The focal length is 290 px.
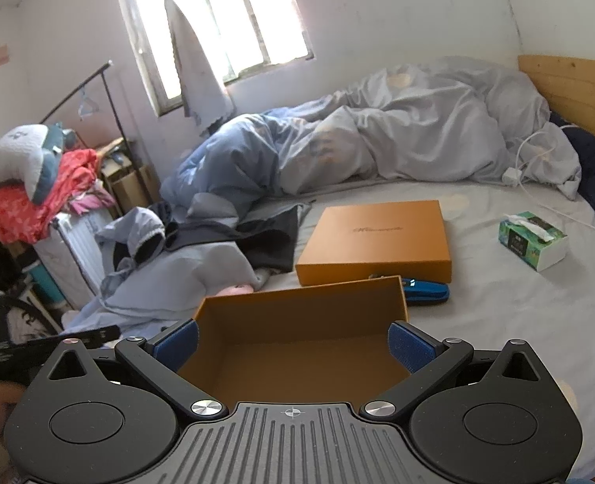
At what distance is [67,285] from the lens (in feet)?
3.50

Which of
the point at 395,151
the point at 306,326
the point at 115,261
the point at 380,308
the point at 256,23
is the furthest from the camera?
the point at 256,23

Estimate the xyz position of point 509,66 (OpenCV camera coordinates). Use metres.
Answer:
(1.011, -0.846, 0.944)

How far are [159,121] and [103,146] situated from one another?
14.48 inches

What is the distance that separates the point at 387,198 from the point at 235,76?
102.9 centimetres

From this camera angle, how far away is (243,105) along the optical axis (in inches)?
51.23

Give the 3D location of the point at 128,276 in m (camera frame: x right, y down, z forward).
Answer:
(-0.420, 0.082, 0.648)

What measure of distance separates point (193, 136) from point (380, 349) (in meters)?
1.38

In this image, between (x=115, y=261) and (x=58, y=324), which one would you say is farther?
(x=58, y=324)

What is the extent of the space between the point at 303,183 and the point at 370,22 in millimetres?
845

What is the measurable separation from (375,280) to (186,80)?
4.213 ft

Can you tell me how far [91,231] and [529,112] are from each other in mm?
1750

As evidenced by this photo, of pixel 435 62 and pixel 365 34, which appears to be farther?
pixel 365 34

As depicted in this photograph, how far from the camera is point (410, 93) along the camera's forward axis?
0.86m

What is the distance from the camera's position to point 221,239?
640 millimetres

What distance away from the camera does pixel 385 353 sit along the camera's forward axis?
368 mm

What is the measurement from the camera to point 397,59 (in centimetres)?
107.5

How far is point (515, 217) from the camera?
0.46m

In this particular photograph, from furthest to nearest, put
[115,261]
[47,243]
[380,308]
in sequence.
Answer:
[47,243] > [115,261] > [380,308]

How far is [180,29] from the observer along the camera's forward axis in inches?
41.06

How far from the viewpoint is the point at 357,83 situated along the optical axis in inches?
43.35

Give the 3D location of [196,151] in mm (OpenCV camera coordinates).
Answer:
(-436, -397, 1195)

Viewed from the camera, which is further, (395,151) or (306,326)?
(395,151)
